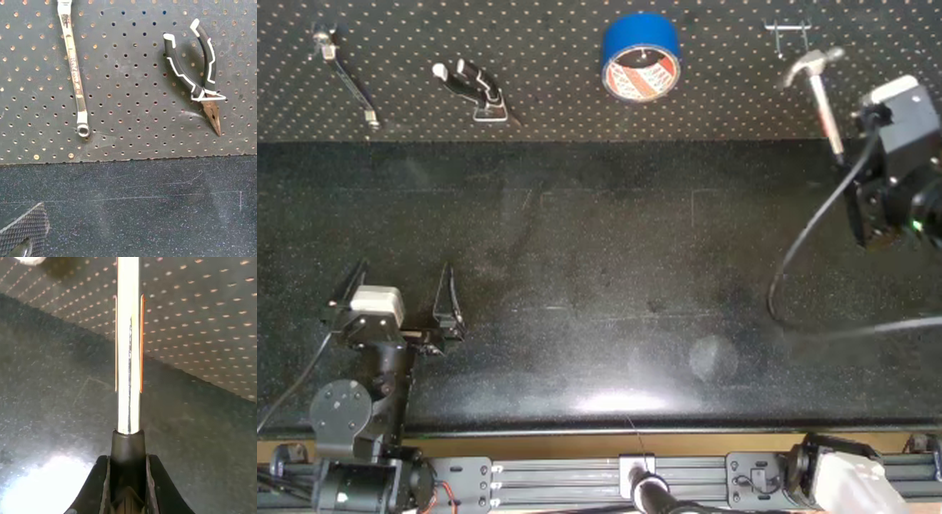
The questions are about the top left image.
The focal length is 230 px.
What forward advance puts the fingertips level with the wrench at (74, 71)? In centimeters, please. 22 centimeters
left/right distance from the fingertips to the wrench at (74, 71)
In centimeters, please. left 12 centimeters
